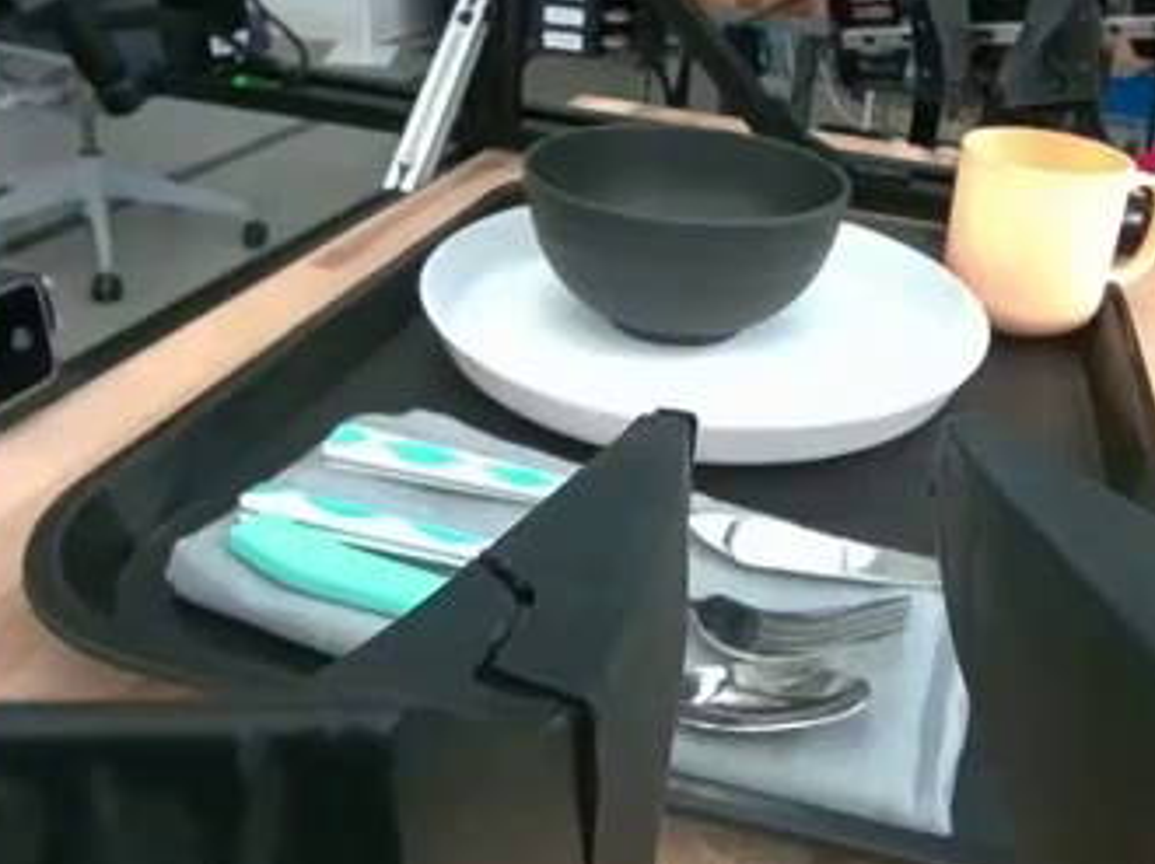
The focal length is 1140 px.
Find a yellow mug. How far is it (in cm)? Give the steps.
Location: (1041, 183)
Edges: (1045, 335), (1073, 138)
Size in the image = sqrt((1073 - 1045)^2 + (335 - 138)^2) = 199 px
Actual size ≈ 10.3 cm
Depth = focal length * actual size / size in the image = 1140 * 10.3 / 199 = 59.0 cm
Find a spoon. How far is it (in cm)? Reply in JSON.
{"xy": [747, 701], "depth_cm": 31.3}
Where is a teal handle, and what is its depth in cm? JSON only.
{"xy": [288, 550], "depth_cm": 33.7}
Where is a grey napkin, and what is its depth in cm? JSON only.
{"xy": [869, 764], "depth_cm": 29.9}
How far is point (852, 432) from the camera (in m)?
0.45
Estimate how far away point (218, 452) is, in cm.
40.6
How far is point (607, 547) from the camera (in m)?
0.08
